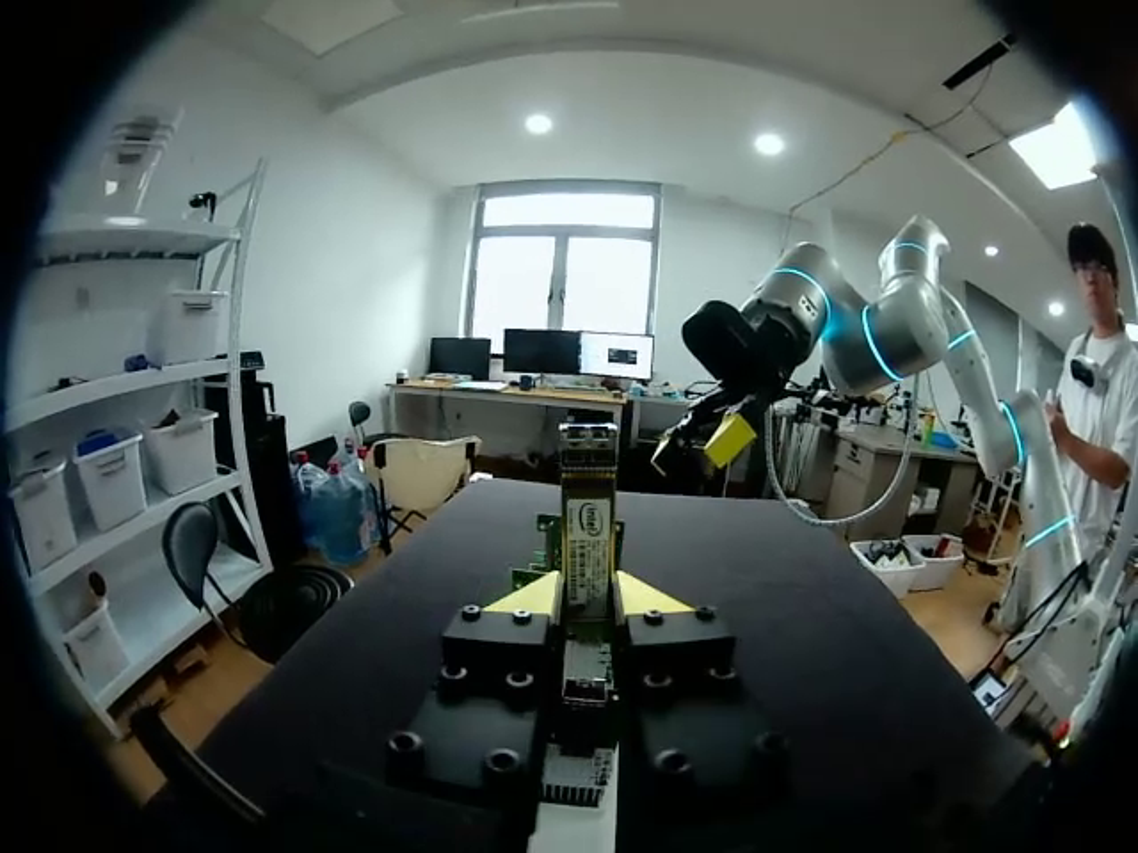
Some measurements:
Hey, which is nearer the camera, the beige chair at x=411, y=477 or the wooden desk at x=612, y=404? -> the beige chair
